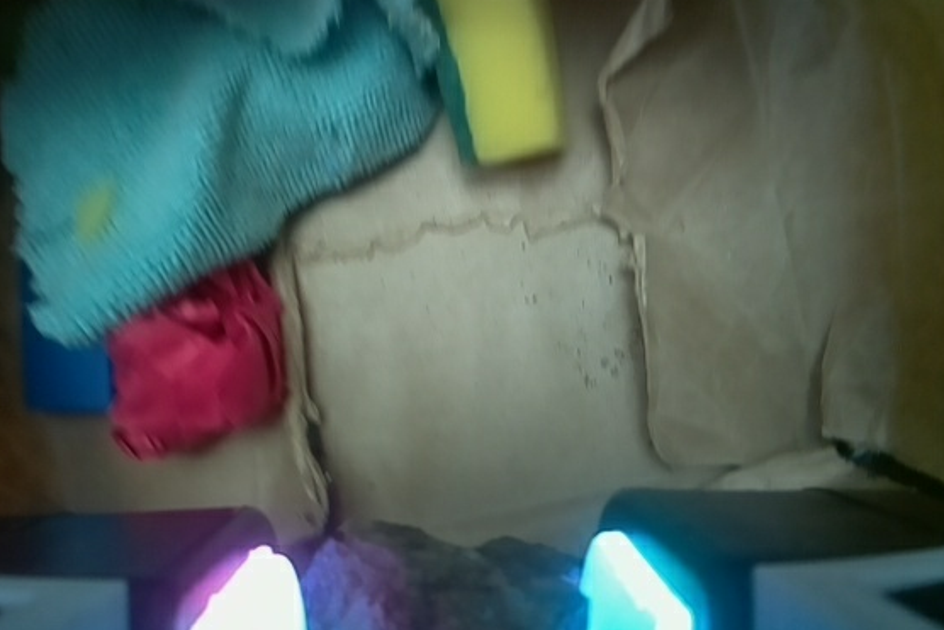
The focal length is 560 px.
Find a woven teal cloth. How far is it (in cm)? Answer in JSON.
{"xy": [206, 123], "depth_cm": 12.9}
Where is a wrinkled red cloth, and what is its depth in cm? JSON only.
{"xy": [199, 359], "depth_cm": 13.4}
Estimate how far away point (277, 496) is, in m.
0.164
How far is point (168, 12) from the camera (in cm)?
12.9
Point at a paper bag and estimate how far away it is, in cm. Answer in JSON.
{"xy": [741, 274], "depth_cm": 16.5}
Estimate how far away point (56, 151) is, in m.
0.131
